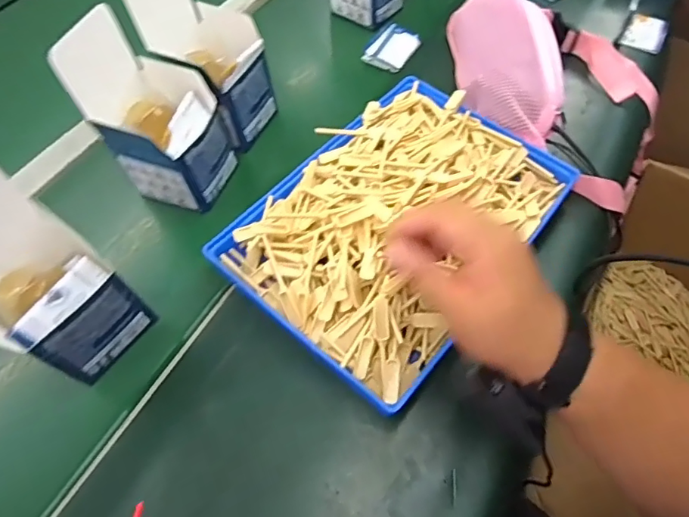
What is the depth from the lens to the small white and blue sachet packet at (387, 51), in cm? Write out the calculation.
Edges: (405, 29), (377, 68)
Real span parallel to the image plane ≈ 6.8 cm
Apparent span = sqrt((405 - 377)^2 + (68 - 29)^2) = 48 px
Focal length ≈ 500 px
Distance = focal length * real span / apparent span = 500 * 6.8 / 48 = 70.8 cm
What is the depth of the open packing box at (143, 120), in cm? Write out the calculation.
Edges: (82, 18), (217, 198)
Real span parallel to the image plane ≈ 22.3 cm
Apparent span = sqrt((217 - 82)^2 + (198 - 18)^2) = 225 px
Distance = focal length * real span / apparent span = 500 * 22.3 / 225 = 49.6 cm
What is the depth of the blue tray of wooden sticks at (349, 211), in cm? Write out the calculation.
Edges: (482, 118), (294, 337)
Real span parallel to the image plane ≈ 28.6 cm
Apparent span = sqrt((482 - 294)^2 + (337 - 118)^2) = 289 px
Distance = focal length * real span / apparent span = 500 * 28.6 / 289 = 49.5 cm
